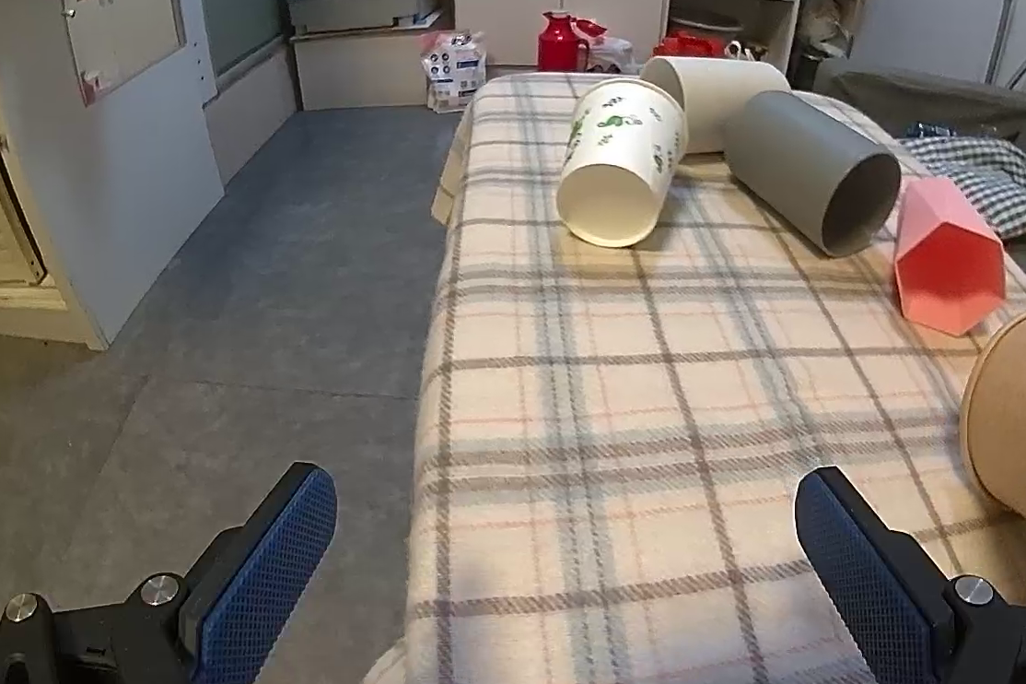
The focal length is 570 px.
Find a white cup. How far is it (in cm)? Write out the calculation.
Location: (628, 129)
Opposite edges: (567, 149), (672, 176)
Apparent size = sqrt((672 - 567)^2 + (176 - 149)^2) = 108 px
Physical size ≈ 5.6 cm
Depth = focal length * physical size / apparent size = 570 * 5.6 / 108 = 29.6 cm
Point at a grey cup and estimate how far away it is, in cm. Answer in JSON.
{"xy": [812, 167], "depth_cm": 28.3}
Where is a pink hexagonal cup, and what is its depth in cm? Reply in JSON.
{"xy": [950, 254], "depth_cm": 24.4}
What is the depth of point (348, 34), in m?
1.631
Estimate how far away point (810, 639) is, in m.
0.147
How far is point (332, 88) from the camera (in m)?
1.752
